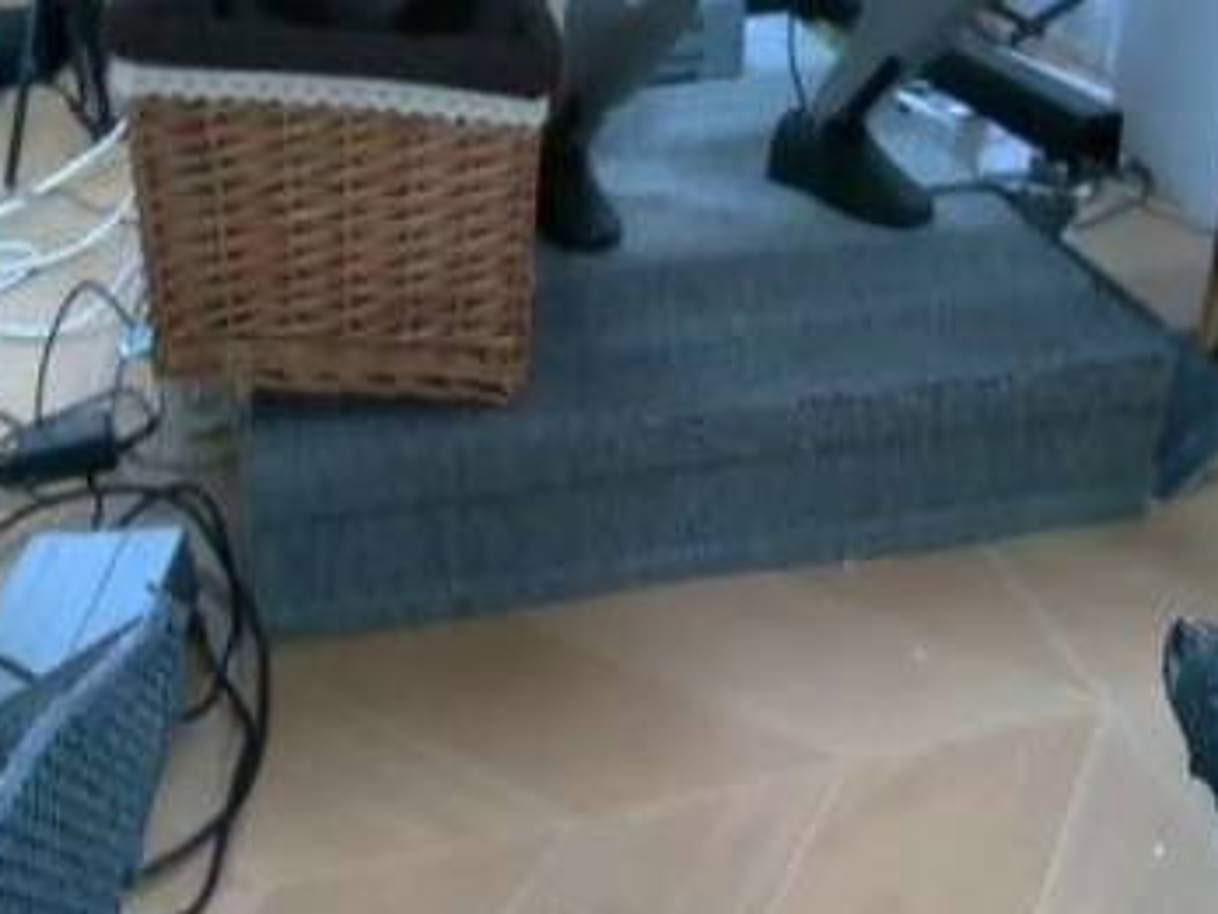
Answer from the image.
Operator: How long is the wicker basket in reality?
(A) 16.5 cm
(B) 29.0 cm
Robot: B
